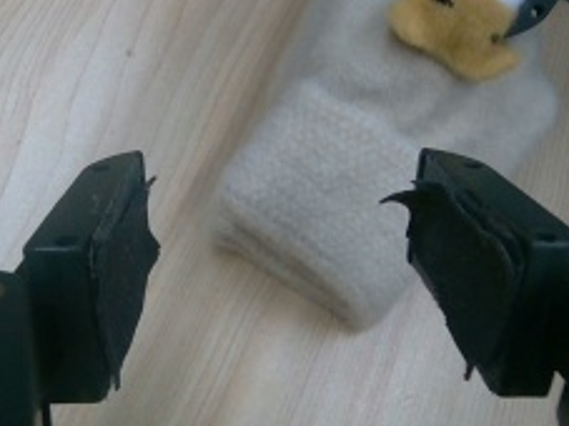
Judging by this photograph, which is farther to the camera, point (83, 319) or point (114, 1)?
point (114, 1)

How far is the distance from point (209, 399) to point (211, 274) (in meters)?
0.045

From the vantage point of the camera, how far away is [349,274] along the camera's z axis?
0.195 meters

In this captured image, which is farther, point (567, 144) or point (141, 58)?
point (567, 144)

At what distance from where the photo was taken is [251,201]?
19.2 centimetres

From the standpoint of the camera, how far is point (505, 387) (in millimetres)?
84

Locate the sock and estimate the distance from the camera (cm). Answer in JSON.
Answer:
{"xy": [379, 139], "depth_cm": 19.2}

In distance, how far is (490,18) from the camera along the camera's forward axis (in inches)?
6.09

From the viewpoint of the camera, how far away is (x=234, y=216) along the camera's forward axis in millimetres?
196

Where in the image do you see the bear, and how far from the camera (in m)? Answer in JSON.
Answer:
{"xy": [452, 16], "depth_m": 0.159}

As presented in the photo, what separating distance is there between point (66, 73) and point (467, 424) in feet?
0.694

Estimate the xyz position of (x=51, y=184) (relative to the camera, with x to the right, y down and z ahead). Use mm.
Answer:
(-91, -11, 206)

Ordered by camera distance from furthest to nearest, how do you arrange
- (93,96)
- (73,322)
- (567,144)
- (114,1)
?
(567,144), (114,1), (93,96), (73,322)

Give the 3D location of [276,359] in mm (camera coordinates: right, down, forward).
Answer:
(-3, 53, 199)

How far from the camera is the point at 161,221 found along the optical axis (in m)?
0.209

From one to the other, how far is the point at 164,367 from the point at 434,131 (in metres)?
0.126

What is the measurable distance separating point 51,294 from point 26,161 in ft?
0.497

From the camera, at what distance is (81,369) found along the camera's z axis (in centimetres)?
7.9

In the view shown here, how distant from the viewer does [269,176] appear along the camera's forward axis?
7.62 inches
